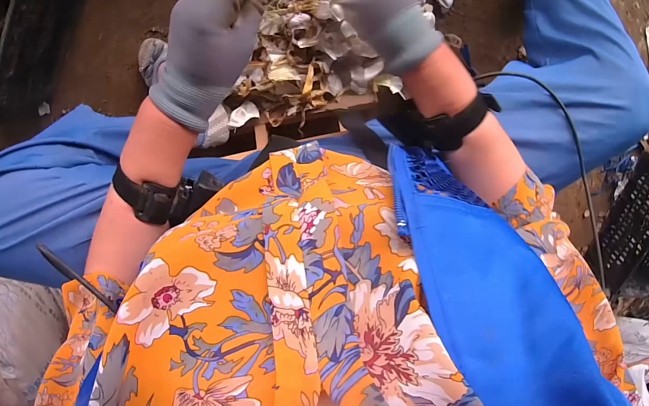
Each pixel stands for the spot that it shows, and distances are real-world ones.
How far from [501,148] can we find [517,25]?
0.472 m

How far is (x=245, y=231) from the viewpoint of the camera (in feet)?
0.565

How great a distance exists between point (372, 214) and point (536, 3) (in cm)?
50.2

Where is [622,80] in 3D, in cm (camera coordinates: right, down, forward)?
(35.3, -13.6, 24.9)

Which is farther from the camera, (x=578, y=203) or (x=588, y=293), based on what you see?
(x=578, y=203)

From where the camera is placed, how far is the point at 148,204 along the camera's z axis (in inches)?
9.91

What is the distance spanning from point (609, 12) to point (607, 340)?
428 millimetres

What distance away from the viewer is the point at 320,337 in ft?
0.484

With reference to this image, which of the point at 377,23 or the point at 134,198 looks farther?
the point at 134,198

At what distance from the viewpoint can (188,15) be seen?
191 millimetres

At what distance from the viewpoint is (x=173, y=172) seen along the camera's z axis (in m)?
0.259

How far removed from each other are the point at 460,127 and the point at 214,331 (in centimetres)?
23.7

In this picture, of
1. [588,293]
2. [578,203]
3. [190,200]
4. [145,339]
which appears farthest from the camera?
[578,203]

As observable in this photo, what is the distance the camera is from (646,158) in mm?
659

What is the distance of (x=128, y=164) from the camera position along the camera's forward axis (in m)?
0.244

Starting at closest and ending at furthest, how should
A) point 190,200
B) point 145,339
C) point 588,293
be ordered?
point 145,339 → point 588,293 → point 190,200

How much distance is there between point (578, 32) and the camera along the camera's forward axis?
29.3 cm

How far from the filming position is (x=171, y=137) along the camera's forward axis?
0.242m

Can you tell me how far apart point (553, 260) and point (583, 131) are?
181 millimetres

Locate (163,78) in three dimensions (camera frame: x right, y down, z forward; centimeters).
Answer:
(-13.0, -9.4, 22.5)

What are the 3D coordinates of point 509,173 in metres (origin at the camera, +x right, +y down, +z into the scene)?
(0.164, -0.023, 0.259)

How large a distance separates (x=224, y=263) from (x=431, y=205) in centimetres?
11.5

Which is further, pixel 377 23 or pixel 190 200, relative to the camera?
pixel 190 200
